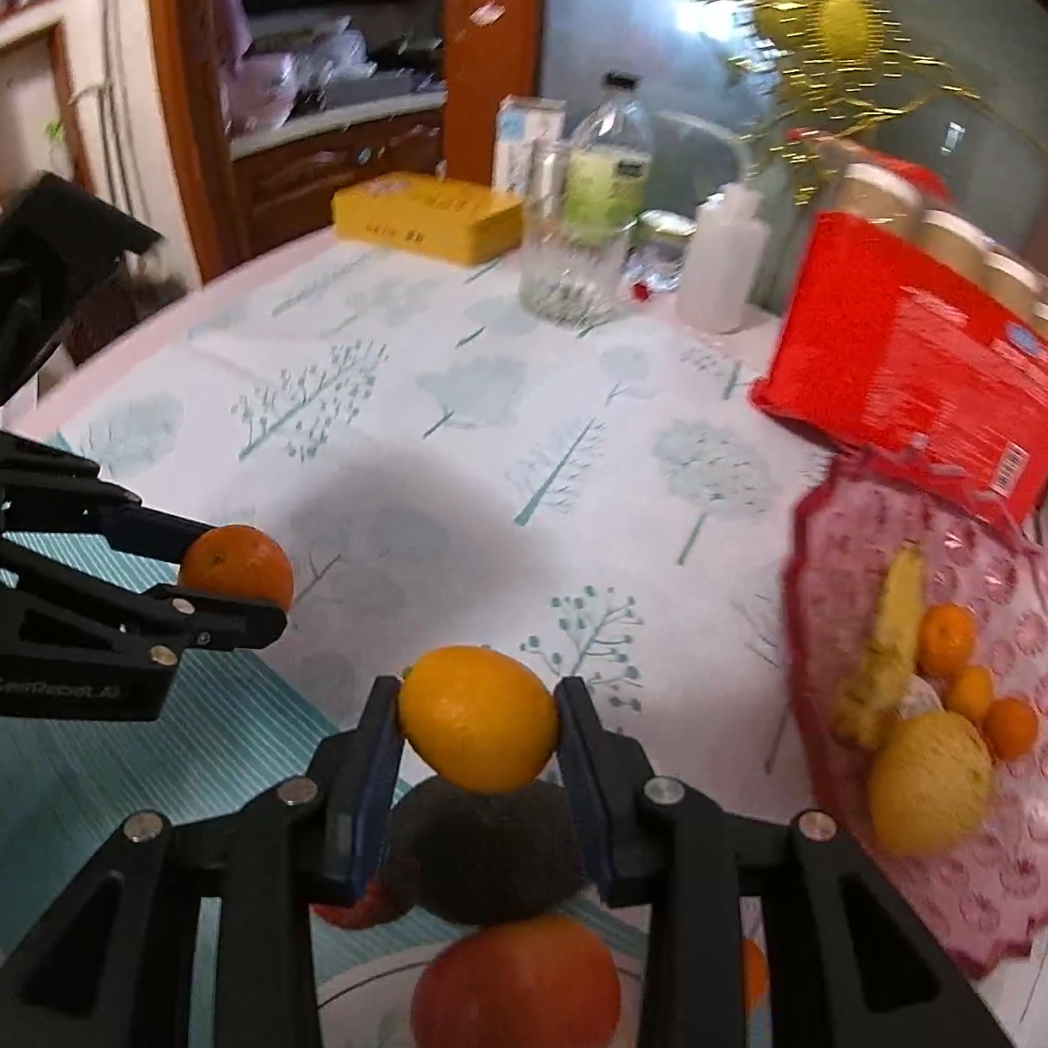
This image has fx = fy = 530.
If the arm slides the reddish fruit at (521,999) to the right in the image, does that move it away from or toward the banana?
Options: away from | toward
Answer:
toward
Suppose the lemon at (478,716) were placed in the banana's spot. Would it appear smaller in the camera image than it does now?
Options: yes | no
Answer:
yes
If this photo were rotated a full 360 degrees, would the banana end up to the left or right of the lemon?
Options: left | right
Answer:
right
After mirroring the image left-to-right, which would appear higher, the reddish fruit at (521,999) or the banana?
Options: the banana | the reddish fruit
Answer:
the banana
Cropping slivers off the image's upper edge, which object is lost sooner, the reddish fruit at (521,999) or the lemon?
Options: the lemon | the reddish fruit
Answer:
the lemon
